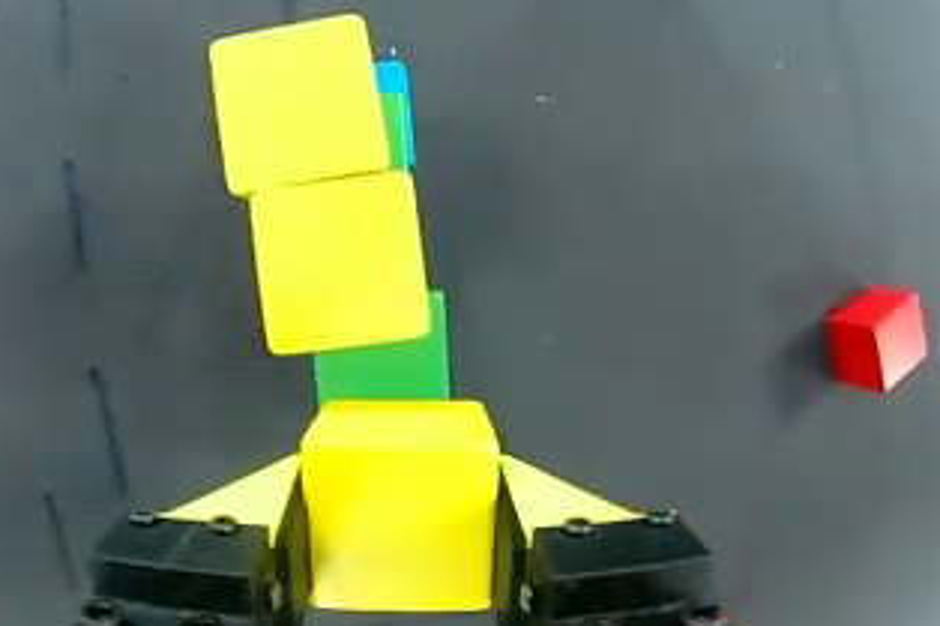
Query: Considering only the small yellow cube at (339, 244) and the red cube at (878, 330), is the small yellow cube at (339, 244) in the background or the foreground? Answer in JSON.
Result: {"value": "the foreground"}
Query: To avoid crossing, the arm entering from the image's left edge should take which object, the small yellow cube at (339, 244) or the red cube at (878, 330)? Answer in JSON.
Result: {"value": "the small yellow cube"}
Query: Listing the red cube at (878, 330) and the green cube at (399, 369) by position from left to right, someone accidentally reversed the order. Which ended up first, the red cube at (878, 330) or the green cube at (399, 369)? Answer in JSON.
Result: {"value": "the red cube"}
Query: First claim: the small yellow cube at (339, 244) is not nearer the camera than the red cube at (878, 330). Second claim: the red cube at (878, 330) is not nearer the camera than the small yellow cube at (339, 244). Which is mistaken, the second claim or the first claim? Answer in JSON.
Result: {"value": "the first claim"}
Query: If you rotated this photo by 180 degrees, would the small yellow cube at (339, 244) be the lower of the two, compared with the green cube at (399, 369)? Answer in JSON.
Result: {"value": "yes"}
